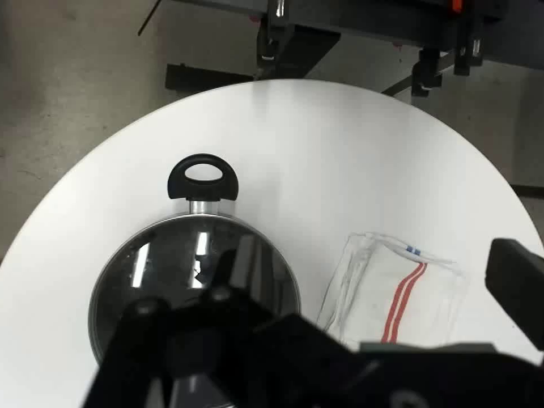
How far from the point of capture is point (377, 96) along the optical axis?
63.3 cm

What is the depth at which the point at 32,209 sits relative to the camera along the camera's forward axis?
1.322 metres

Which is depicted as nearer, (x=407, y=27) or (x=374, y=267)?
(x=407, y=27)

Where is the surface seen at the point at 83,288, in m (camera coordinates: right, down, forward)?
(-0.263, 0.118, 0.598)

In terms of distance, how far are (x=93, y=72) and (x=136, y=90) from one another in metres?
0.137

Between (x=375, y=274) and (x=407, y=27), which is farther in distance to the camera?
(x=375, y=274)

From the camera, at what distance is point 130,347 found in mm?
97

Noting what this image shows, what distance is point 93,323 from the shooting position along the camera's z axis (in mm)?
505

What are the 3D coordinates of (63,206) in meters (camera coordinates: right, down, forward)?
(-0.287, 0.004, 0.592)

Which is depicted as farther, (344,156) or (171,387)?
(344,156)

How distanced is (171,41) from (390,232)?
1.023 metres

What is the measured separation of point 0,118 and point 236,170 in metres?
1.043

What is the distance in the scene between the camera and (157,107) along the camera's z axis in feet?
4.402

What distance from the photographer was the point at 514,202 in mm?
654

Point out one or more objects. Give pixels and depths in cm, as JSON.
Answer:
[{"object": "lid", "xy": [157, 266], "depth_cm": 51.5}]

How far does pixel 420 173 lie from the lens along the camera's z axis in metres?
0.637

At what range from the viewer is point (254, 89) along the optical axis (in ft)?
2.011

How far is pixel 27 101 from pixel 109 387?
4.738 ft
